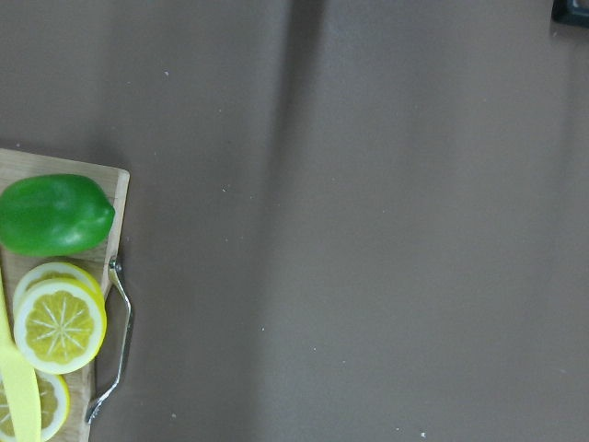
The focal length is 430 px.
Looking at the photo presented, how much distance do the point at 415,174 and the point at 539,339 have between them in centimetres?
14.6

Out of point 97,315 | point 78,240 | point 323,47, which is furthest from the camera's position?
point 323,47

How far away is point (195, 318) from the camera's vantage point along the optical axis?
303 millimetres

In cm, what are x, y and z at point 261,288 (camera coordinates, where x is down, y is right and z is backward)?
(4.9, -2.4, -30.2)

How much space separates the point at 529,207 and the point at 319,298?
0.161m

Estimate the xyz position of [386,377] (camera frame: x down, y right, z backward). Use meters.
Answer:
(0.112, 0.064, -0.302)

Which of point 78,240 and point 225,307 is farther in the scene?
point 225,307

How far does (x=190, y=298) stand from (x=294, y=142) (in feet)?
0.437

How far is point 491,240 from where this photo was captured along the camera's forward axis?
11.82 inches

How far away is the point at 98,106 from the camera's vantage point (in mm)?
301

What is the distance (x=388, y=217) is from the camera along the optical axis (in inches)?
11.83

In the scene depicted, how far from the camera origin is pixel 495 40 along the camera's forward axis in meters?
0.298

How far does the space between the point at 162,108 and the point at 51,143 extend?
0.083 metres

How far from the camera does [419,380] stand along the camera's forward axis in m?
0.302

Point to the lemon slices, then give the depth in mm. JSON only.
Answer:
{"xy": [58, 322], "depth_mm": 270}

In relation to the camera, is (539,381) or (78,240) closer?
(78,240)

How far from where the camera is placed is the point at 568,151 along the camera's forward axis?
29.9 cm

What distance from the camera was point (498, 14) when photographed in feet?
0.977
